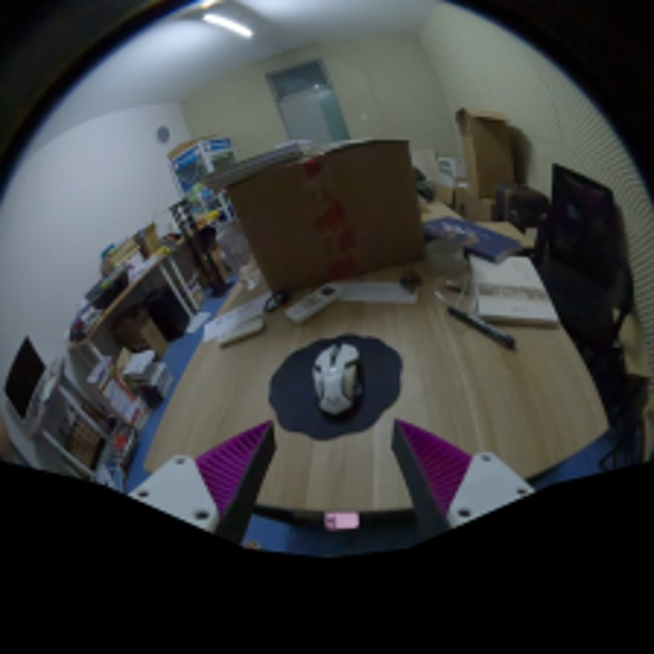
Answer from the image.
Query: Can you tell me whether the large brown cardboard box at pixel x=348, y=208 or the grey computer mouse is closer to the camera?
Result: Of the large brown cardboard box at pixel x=348, y=208 and the grey computer mouse, the camera is closer to the grey computer mouse.
Query: Jaw opening for the grey computer mouse?
Result: For the grey computer mouse, the width is 6.2 cm.
